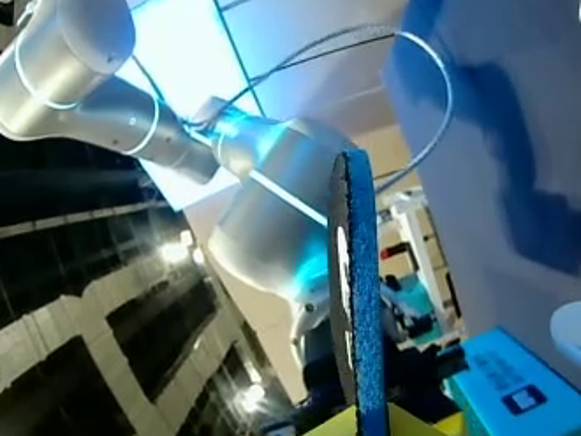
Q1. How far does pixel (139, 421) sit from pixel (169, 27) (centimeters)?
A1. 426 centimeters

Q2. Find the depth of pixel (363, 81). Report lengths in centimeters.
A2. 205 centimeters

Q3. Is pixel (139, 421) further away from the camera than pixel (169, 27)?
A3. yep

Q4. What distance separates pixel (356, 111) from the camera (centimeters)?
A4. 208 centimeters

Q5. If I'm looking through this camera, how far away is pixel (88, 301) (centimeters)?
A5. 399 centimeters

Q6. Estimate the true distance between pixel (71, 276) and pixel (356, 111). Report lengths in centimeters.
A6. 375 centimeters

Q7. I want to know how far pixel (152, 271) is from the camera. Report lengths in centimeters.
A7. 533 centimeters

